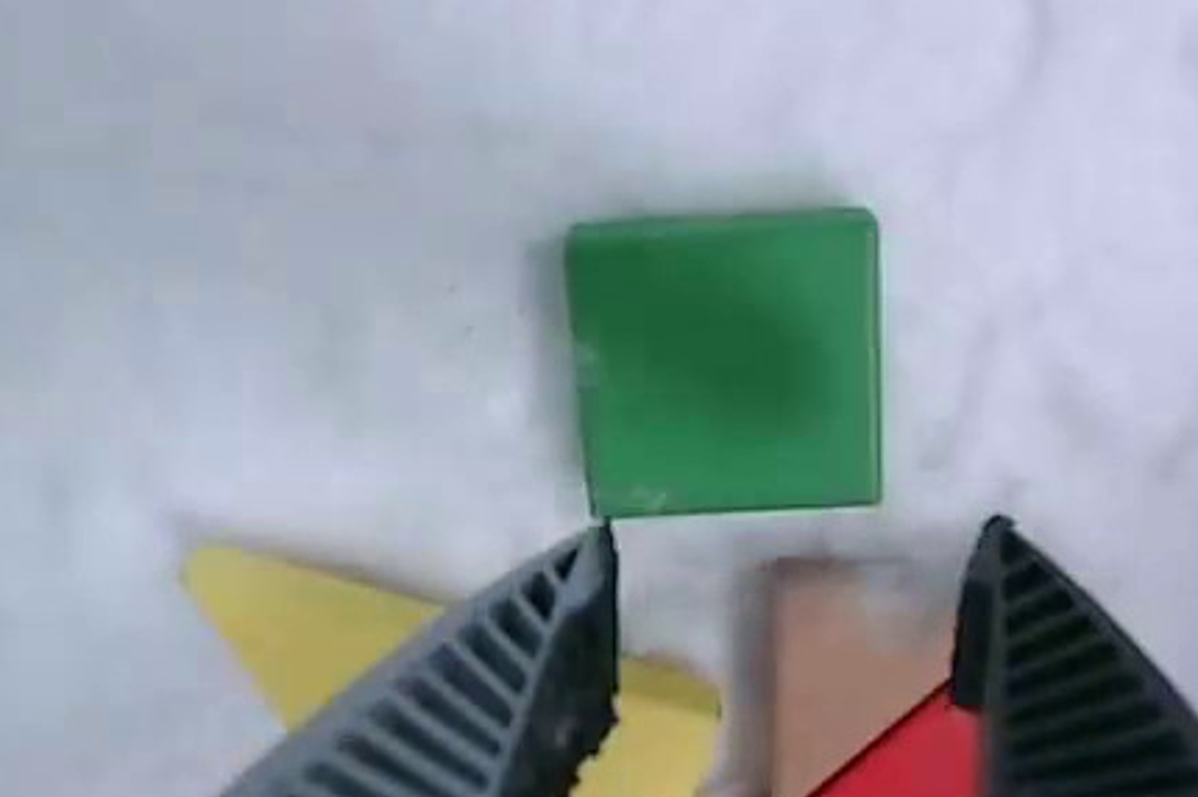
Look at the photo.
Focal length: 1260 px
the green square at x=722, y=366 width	3.6 centimeters
